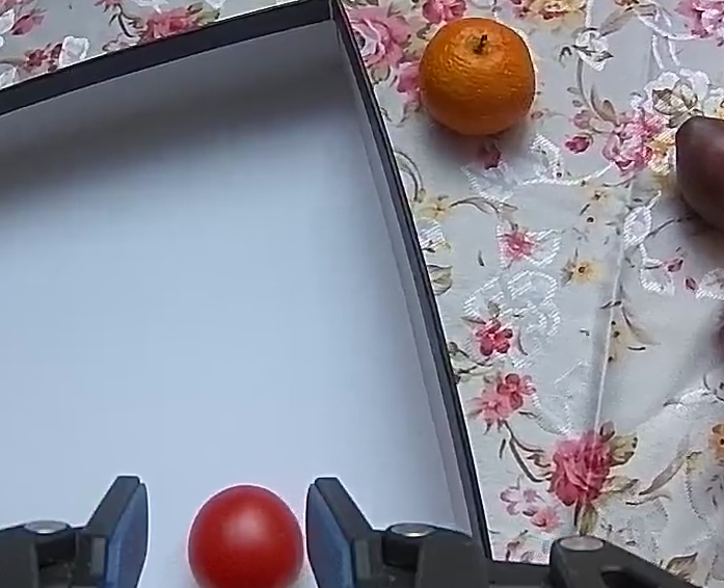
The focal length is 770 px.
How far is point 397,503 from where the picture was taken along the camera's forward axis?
9.15 inches

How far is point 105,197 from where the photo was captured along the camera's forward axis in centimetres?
26.9

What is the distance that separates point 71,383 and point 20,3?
18.1 cm

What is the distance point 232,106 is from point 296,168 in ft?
0.111

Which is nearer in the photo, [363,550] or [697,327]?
[363,550]

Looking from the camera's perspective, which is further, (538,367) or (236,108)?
(236,108)

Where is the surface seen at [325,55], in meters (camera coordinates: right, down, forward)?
(-0.011, -0.083, 0.261)

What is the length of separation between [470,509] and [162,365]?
112 millimetres

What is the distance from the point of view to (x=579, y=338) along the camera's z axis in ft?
0.808

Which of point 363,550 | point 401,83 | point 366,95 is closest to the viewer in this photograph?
point 363,550

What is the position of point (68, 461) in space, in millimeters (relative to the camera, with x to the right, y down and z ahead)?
(-97, 57, 242)

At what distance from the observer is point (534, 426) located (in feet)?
0.786

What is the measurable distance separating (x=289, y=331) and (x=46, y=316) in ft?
0.287

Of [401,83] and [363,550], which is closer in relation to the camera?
[363,550]

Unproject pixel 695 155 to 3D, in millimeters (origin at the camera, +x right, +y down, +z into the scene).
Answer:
(111, -45, 238)

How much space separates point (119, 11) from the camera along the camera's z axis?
299 mm

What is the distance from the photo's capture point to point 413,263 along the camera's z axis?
21.9 cm

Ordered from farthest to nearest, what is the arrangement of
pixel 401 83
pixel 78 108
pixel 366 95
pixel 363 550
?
pixel 401 83 > pixel 78 108 > pixel 366 95 > pixel 363 550

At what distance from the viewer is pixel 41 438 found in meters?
0.245

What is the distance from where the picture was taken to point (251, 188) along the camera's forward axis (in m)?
0.266

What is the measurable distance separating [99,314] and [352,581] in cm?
18.7

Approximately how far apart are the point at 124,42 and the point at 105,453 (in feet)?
0.541

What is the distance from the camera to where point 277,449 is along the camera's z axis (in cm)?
24.0
